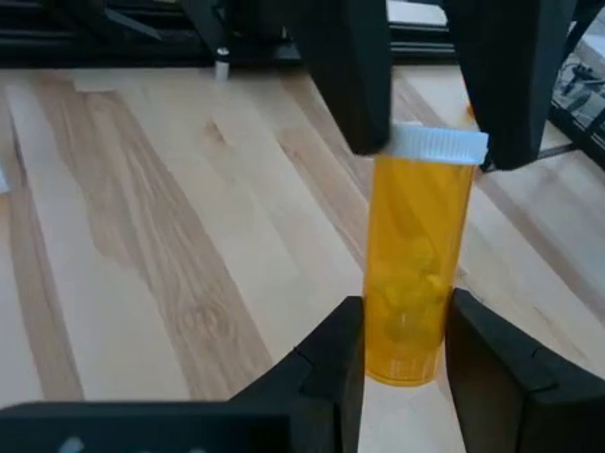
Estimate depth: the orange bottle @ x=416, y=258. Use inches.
approx. 3.8 in
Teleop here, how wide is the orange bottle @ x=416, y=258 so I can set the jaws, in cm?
approx. 2.1 cm
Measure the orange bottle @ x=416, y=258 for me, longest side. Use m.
approx. 0.064 m
